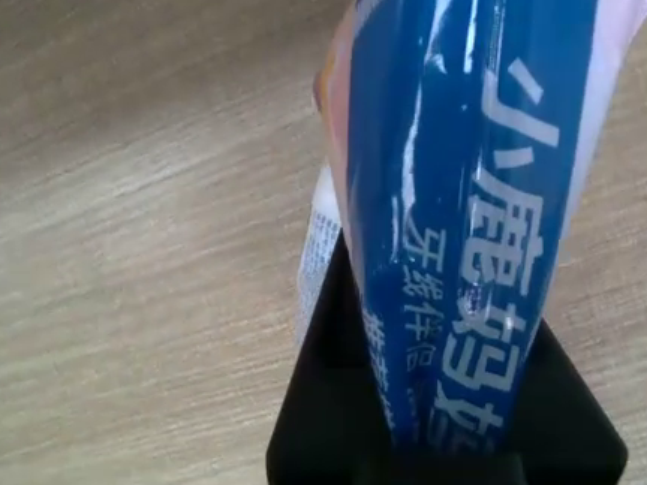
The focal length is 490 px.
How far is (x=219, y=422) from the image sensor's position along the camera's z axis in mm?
208

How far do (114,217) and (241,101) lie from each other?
6.9 centimetres

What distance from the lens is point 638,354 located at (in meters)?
0.18

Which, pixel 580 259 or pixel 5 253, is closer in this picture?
pixel 580 259

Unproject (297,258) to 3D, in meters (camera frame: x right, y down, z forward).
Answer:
(-0.009, 0.006, 0.190)

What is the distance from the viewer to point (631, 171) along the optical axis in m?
0.17

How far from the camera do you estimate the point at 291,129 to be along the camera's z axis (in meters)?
0.18

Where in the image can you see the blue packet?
[471,276]

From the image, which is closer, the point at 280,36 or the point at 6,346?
the point at 280,36

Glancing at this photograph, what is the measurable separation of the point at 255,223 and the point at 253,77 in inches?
2.11

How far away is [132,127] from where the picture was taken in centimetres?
19.2

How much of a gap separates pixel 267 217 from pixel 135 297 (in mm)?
64

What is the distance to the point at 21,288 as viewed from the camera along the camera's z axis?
21.3cm

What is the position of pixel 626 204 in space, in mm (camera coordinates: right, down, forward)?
(109, -14, 167)

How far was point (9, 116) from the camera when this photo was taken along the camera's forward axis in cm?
20.0

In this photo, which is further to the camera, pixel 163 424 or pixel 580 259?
pixel 163 424

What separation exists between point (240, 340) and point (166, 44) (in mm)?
115

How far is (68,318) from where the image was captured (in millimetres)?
212
